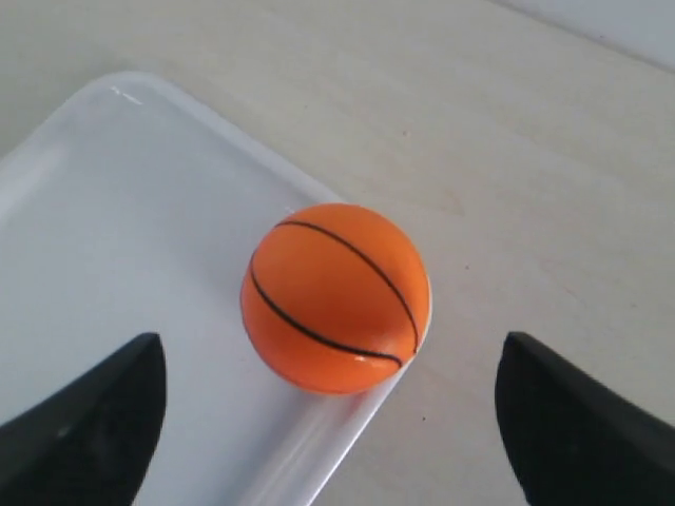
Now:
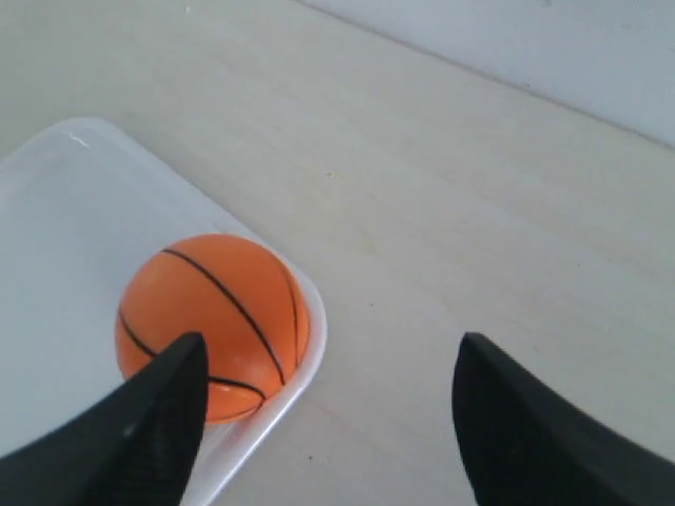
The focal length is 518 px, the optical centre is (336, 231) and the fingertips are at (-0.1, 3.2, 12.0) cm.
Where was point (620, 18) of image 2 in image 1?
out of view
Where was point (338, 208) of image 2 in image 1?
[415, 167]
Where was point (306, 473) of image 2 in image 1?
[419, 433]
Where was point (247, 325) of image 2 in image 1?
[394, 297]
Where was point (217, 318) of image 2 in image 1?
[366, 291]
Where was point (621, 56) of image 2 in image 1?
out of view
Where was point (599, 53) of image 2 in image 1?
out of view
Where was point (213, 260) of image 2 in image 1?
[352, 233]
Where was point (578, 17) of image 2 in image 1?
out of view
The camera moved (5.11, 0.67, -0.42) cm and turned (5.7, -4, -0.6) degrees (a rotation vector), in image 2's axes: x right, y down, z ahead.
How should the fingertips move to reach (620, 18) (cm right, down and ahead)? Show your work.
Same point in image 1: out of view, so can't triangulate
Depth by eye ≈ 19.7 cm
Right of the camera = (x - centre x) * depth / focal length = (620 - 336) * 19.7 / 518 = 10.8 cm
Down from the camera = (y - centre y) * depth / focal length = (18 - 231) * 19.7 / 518 = -8.1 cm
Offset = (right, down, depth) - fingertips = (10.8, -8.1, 19.7) - (-0.1, 3.2, 12.0) = (10.9, -11.3, 7.7) cm
If I closed now, would that point be between the fingertips? no
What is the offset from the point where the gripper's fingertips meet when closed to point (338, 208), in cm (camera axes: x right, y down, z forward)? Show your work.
Same point in image 1: (415, 167)
Lens distortion: small
Corrected for the turn = (415, 167) rotated by (-5.7, 4, 0.6) degrees = (452, 219)
Shift in x = 452 - 338 = 114 px
Pixels from centre = 452 - 336 = 116 px
Depth = (focal length * move right - pixels from centre * move ahead) / shift = (518 * 5.11 - 116 * (-0.42)) / 114 = (2646.98 - (-48.72)) / 114 = 2695.7 / 114 = 23.6 cm
Right of the camera = (x - centre x) * depth / focal length = (338 - 336) * 23.6 / 518 = 0.1 cm
Down from the camera = (y - centre y) * depth / focal length = (208 - 231) * 23.6 / 518 = -1.0 cm
Offset = (right, down, depth) - fingertips = (0.1, -1.0, 23.6) - (-0.1, 3.2, 12.0) = (0.2, -4.2, 11.6) cm
If I closed now, would that point be between the fingertips? no
